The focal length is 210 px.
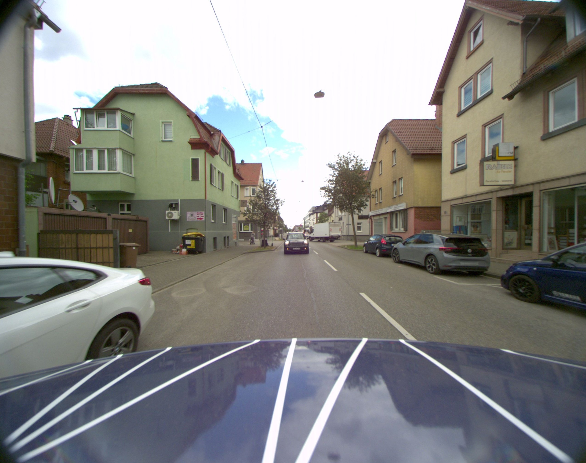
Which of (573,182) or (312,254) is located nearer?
(573,182)

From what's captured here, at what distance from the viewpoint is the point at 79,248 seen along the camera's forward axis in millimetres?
7809

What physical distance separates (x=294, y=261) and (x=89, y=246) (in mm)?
8679

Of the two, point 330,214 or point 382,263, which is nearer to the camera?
point 382,263

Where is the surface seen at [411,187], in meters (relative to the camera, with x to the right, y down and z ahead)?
(9.40, -3.49, 16.60)

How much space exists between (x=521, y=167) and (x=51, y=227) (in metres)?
19.0

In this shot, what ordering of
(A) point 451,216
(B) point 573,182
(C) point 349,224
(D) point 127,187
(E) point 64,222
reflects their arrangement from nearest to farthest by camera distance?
1. (B) point 573,182
2. (E) point 64,222
3. (A) point 451,216
4. (D) point 127,187
5. (C) point 349,224

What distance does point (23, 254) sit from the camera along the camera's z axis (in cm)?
505

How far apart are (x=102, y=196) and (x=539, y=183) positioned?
2431 cm

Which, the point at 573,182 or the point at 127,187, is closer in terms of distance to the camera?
the point at 573,182

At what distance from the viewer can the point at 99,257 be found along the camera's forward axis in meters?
7.85

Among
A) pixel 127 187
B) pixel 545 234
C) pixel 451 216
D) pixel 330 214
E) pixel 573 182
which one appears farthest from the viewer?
pixel 330 214

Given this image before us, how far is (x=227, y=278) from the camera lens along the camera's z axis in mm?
7906

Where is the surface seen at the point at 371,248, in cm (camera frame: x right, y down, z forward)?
(530, 115, 1407)

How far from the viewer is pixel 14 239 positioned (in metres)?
4.87

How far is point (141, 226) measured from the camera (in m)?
13.3

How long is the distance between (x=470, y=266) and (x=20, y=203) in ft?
41.1

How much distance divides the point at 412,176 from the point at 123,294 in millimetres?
18676

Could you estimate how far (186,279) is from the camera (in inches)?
306

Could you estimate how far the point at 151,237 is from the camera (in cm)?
1520

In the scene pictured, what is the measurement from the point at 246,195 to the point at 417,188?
2793 cm

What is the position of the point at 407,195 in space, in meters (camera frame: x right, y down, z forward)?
(9.40, -2.91, 17.09)

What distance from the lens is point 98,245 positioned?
7850 mm
